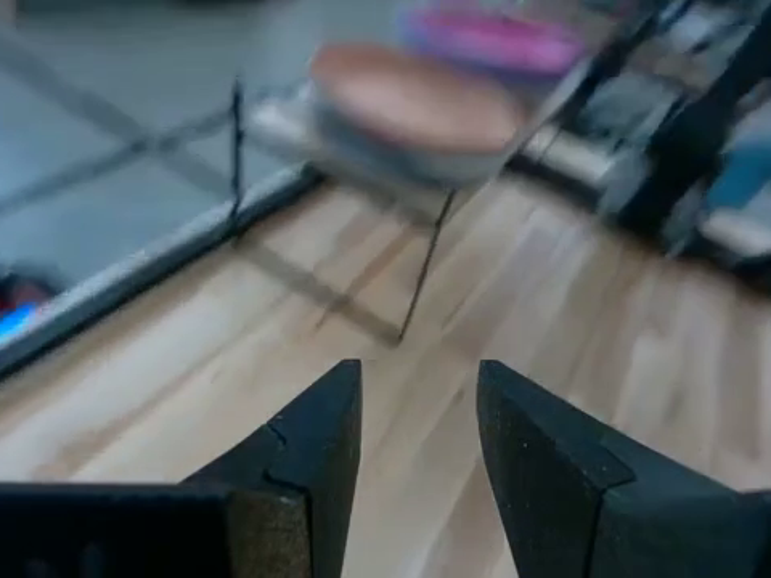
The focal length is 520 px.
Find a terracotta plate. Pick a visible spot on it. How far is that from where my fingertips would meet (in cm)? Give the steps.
Where the fingertips would meet: at (427, 384), depth: about 11.0 cm
Terracotta plate: at (428, 106), depth: about 41.8 cm
Forward = object depth - fingertip depth = 41.8 - 11.0 = 30.8 cm
Right of the fingertips: about 2.9 cm
Down from the fingertips: about -16.9 cm
Total distance = sqrt(forward^2 + right^2 + down^2) = sqrt(30.8^2 + 2.9^2 + (-16.9)^2) = 35.3 cm
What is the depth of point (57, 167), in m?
1.923
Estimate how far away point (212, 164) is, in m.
2.142
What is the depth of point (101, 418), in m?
0.377
